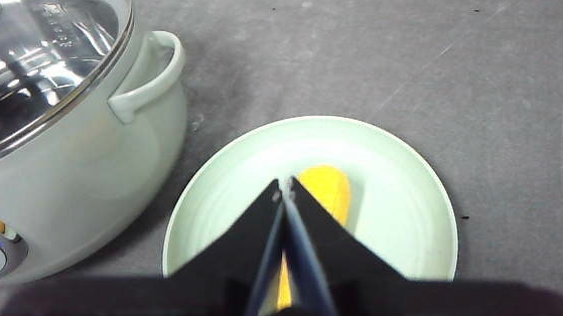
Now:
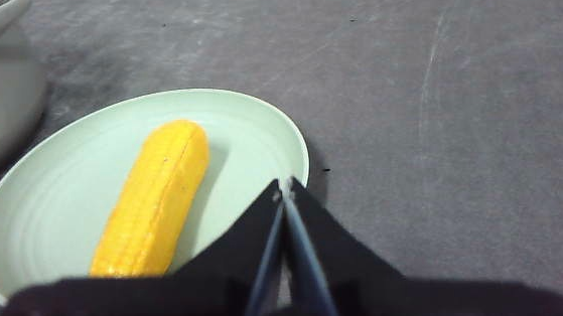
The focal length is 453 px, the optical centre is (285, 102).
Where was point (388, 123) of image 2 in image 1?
[526, 161]
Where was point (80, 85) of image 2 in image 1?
[207, 87]
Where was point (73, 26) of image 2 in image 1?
[184, 7]
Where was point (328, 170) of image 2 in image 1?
[467, 218]
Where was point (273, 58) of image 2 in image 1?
[394, 62]
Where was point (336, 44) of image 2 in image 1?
[461, 46]
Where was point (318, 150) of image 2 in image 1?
[454, 192]
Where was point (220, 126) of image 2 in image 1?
[353, 156]
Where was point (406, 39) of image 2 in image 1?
[541, 43]
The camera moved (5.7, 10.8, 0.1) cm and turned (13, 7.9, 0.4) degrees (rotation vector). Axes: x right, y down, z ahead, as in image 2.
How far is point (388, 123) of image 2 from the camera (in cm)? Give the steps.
Same point in image 1: (526, 161)
Lens distortion: small
Without the rotation = (526, 161) rotated by (-13, -7.9, -0.4) degrees = (462, 262)
Shift in y = 262 - 123 = 139 px
Pixels from centre = 262 - 102 = 160 px
Depth = (focal length * move down - pixels from centre * move ahead) / shift = (453 * 10.8 - 160 * 0.1) / 139 = (4892.4 - 16) / 139 = 4876.4 / 139 = 35.1 cm
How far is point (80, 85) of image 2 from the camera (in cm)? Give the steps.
Same point in image 1: (207, 87)
Lens distortion: small
Without the rotation = (207, 87) rotated by (-13, -7.9, -0.4) degrees = (139, 193)
Shift in y = 193 - 85 = 108 px
Pixels from centre = 193 - 102 = 91 px
Depth = (focal length * move down - pixels from centre * move ahead) / shift = (453 * 10.8 - 91 * 0.1) / 108 = (4892.4 - 9.1) / 108 = 4883.3 / 108 = 45.2 cm
